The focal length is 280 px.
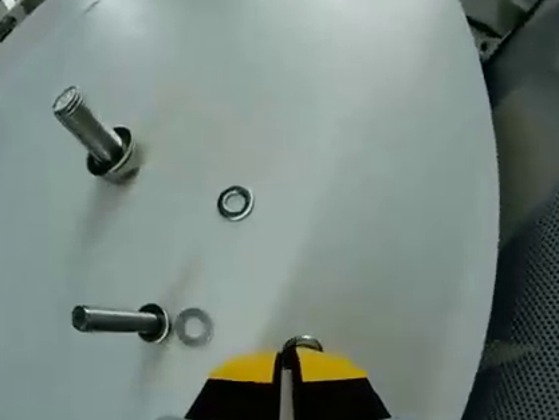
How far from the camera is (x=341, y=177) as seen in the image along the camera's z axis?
0.506ft

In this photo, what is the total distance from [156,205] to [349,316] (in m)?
0.12

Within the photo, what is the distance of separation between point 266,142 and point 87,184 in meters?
0.13

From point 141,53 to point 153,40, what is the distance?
0.066ft

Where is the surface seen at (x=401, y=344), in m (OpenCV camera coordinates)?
(0.060, 0.065, 0.118)

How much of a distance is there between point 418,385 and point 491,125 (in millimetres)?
188

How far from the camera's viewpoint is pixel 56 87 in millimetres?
223

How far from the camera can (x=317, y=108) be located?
0.573 feet

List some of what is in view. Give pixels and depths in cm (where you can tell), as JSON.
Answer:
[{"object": "thin threaded stud", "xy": [117, 321], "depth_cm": 8.8}, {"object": "white table", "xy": [345, 99], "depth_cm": 17.7}, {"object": "small steel washer", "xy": [300, 344]}, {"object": "thick stud", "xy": [90, 133], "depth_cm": 12.6}]

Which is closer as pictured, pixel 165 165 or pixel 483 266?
pixel 483 266

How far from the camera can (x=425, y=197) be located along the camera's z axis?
0.15 m

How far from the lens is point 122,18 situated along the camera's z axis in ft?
0.89

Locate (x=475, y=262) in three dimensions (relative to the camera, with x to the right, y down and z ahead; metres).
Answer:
(0.110, 0.028, 0.131)

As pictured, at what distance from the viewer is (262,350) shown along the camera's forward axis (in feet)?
0.40

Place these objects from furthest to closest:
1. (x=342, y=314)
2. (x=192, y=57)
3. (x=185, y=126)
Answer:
(x=192, y=57), (x=185, y=126), (x=342, y=314)

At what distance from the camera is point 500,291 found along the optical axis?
122mm

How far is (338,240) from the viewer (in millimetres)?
141

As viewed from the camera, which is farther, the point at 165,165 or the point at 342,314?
the point at 165,165
